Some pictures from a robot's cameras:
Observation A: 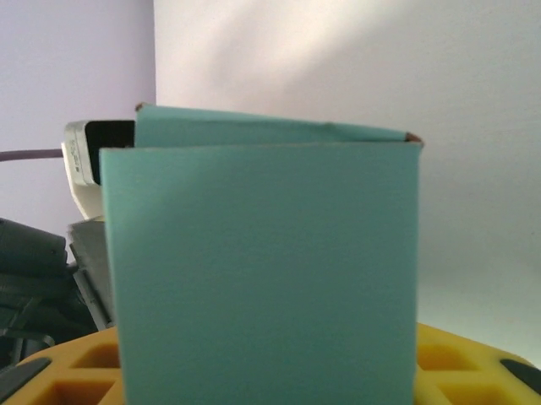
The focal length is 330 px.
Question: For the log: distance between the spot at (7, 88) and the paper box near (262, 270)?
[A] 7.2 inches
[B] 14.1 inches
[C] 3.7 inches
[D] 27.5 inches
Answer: D

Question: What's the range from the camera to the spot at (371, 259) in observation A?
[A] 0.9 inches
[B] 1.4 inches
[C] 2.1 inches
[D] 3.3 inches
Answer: C

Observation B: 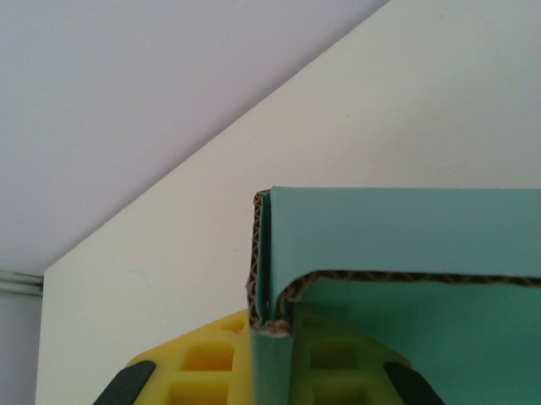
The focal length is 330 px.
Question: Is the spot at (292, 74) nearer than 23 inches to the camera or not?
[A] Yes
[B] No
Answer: A

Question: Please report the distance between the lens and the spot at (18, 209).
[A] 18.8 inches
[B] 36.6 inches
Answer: A

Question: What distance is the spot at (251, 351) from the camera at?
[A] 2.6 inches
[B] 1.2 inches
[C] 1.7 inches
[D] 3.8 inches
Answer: A

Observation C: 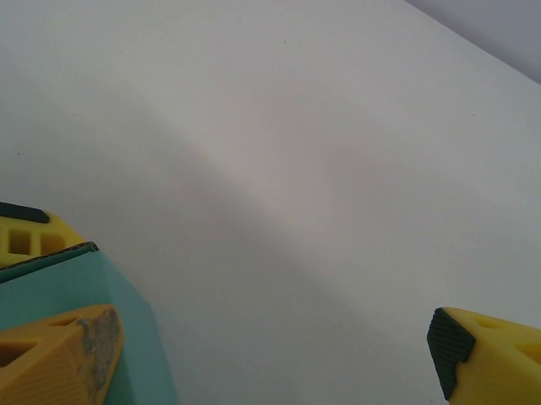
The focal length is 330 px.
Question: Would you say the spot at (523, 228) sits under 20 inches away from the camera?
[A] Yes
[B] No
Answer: A

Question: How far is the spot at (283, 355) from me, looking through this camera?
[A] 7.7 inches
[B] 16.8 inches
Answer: A

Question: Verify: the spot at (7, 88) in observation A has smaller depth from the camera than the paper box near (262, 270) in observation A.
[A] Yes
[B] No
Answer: B

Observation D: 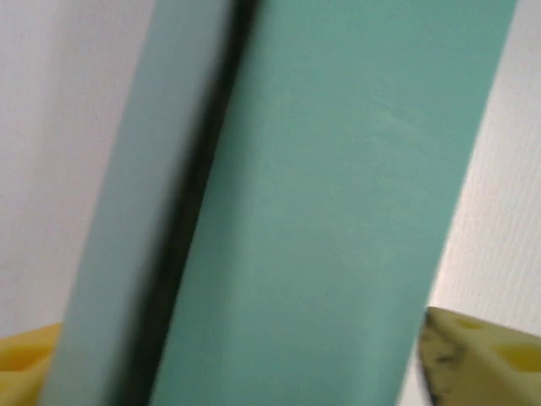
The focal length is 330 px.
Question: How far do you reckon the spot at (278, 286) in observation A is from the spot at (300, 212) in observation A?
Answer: 0.5 inches

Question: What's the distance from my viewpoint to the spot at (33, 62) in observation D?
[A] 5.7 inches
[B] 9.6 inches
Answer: A

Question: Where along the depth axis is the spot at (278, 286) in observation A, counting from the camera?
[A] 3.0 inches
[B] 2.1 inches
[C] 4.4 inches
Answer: B

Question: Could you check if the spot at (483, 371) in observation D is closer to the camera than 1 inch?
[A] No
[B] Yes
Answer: A

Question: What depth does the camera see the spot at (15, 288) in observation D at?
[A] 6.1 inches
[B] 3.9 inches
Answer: A

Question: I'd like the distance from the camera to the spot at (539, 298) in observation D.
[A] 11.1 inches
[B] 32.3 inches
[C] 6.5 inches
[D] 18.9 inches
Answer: C

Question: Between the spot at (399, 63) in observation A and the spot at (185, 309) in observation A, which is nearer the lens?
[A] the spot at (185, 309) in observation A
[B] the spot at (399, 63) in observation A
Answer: A

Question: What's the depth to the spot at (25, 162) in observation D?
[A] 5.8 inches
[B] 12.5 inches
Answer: A

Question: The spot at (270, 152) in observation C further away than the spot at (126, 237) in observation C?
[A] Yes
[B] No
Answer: A

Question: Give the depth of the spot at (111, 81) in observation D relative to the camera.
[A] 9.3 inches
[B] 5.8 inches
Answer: B

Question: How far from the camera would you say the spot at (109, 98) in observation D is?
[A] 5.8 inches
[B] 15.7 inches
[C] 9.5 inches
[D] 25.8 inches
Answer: A

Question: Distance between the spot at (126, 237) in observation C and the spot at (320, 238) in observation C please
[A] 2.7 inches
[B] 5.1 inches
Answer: B

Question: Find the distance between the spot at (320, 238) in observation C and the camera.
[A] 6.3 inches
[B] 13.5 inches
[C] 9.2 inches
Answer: C

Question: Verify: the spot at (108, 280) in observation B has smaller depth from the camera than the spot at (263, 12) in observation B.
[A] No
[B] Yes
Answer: A

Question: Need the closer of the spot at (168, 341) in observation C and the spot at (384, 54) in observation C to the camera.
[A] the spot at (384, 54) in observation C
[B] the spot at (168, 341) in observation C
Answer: B

